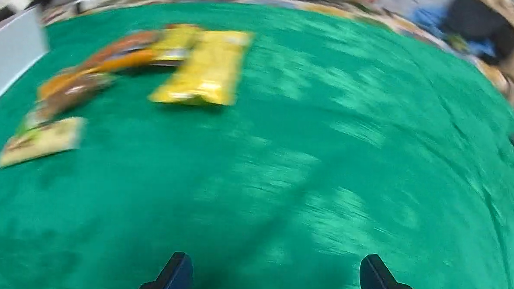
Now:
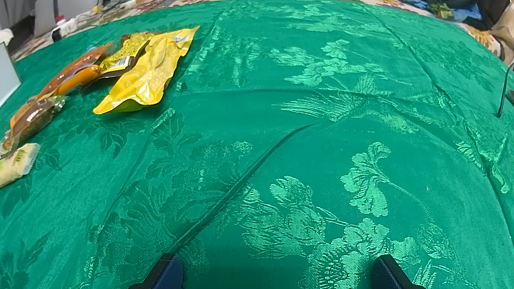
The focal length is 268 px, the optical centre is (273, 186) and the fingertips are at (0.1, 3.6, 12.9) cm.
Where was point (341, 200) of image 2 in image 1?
[383, 213]
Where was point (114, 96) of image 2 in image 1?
[173, 87]
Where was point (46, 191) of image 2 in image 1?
[97, 170]
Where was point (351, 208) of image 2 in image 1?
[391, 221]
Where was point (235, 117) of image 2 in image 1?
[295, 131]
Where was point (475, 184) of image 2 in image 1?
[478, 211]
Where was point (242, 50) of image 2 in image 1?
[291, 64]
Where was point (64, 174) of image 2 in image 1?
[118, 157]
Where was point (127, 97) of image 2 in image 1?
[193, 92]
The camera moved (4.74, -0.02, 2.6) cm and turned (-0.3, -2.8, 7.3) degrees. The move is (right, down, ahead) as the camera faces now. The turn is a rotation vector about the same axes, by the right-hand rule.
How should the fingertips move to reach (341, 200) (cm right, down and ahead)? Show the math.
Same point in image 1: (383, 213)
Lens distortion: too large to triangulate
Depth ≈ 13.8 cm
Right of the camera = (x - centre x) · depth / focal length = (341 - 273) · 13.8 / 268 = 3.5 cm
Down from the camera = (y - centre y) · depth / focal length = (200 - 186) · 13.8 / 268 = 0.7 cm
Offset = (right, down, depth) - fingertips = (3.5, 0.7, 13.8) - (0.1, 3.6, 12.9) = (3.4, -2.9, 0.9) cm
Is that point where the fingertips would close? no
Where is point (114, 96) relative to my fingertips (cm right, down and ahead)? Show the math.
Same point in image 1: (173, 87)
Lens distortion: too large to triangulate
Depth ≈ 17.9 cm
Right of the camera ≈ -12.7 cm
Down from the camera ≈ -7.2 cm
Offset = (right, down, depth) - fingertips = (-12.7, -7.2, 17.9) - (0.1, 3.6, 12.9) = (-12.8, -10.8, 5.0) cm
Is that point where the fingertips would close? no
